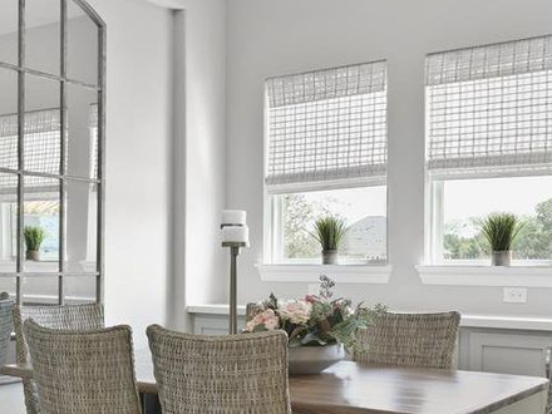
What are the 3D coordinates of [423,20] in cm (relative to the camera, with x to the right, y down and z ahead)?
(87, -109, 477)

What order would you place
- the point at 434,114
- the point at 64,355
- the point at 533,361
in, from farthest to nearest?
the point at 434,114
the point at 533,361
the point at 64,355

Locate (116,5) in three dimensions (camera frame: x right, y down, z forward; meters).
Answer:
(-0.94, -1.18, 4.88)

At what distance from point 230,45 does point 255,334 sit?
12.1 feet

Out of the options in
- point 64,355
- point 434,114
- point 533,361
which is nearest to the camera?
point 64,355

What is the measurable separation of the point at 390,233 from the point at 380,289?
1.11 ft

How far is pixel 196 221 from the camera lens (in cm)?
527

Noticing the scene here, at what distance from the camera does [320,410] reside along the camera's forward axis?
2.46m

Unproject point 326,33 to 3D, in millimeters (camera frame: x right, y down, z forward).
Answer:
(326, -1098, 5180)

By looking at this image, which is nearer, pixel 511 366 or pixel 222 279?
pixel 511 366

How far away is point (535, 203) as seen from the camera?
172 inches

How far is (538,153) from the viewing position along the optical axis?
4306 mm

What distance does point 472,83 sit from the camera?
180 inches

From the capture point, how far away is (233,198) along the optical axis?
18.1 feet

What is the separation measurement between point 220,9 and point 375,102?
1358 millimetres

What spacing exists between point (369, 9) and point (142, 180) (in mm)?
1743

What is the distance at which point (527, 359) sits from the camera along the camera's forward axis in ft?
12.3

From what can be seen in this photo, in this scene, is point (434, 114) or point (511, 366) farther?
point (434, 114)

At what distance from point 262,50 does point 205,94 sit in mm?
488

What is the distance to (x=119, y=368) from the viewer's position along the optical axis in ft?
8.78

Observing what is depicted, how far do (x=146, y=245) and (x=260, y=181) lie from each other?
0.91m

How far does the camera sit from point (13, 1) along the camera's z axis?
4212 millimetres

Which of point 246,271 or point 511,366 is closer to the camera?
point 511,366
